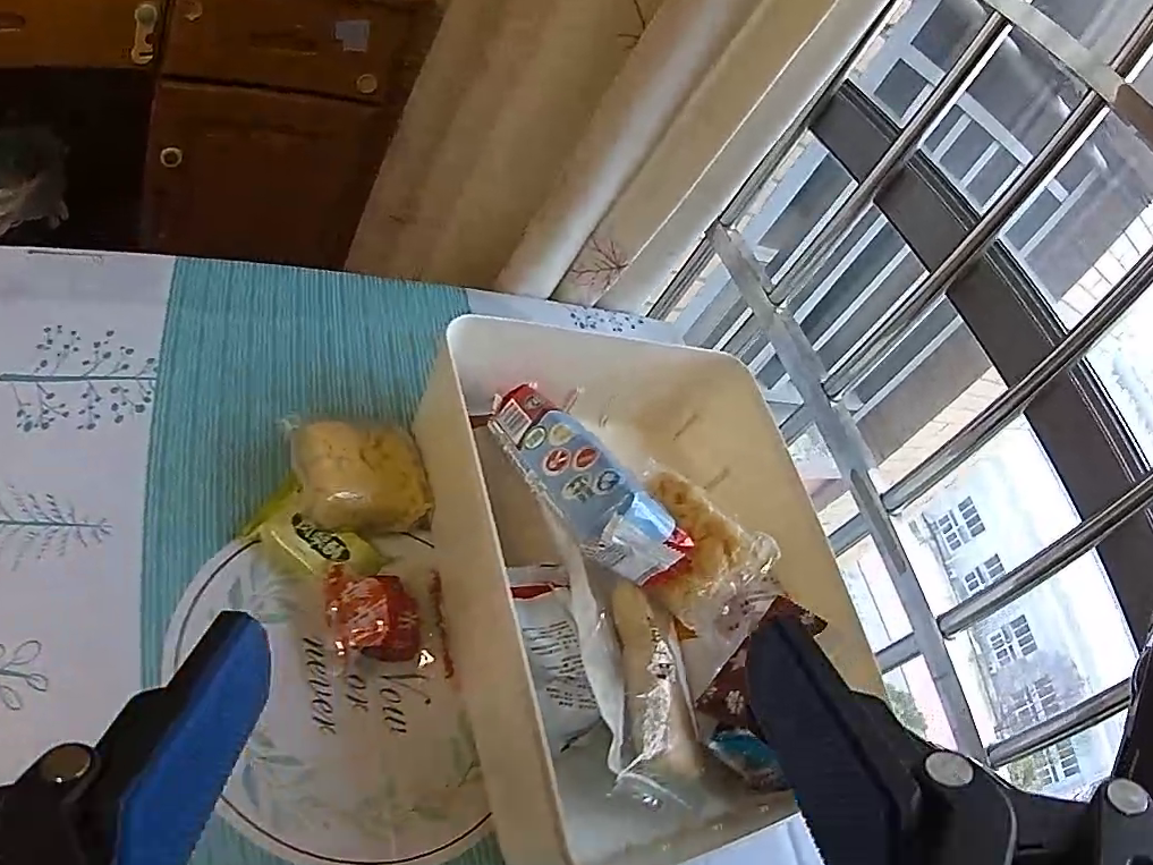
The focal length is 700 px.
Q: The red-and-blue biscuit pack is the destination. Which way should the plastic bag located at column 363, row 480 be pushed: left or right?
A: right
Q: Horizontally in the image, is the plastic bag located at column 363, row 480 on the left or the right of the white bin located at column 684, row 408?
A: left
Q: which direction in depth does the red-and-blue biscuit pack travel to get to the white bin located at column 684, row 408: farther from the camera or closer to it?
A: farther
Q: Is the red-and-blue biscuit pack narrow enough for a parallel gripper with a 3 cm stroke? (yes/no)
A: No
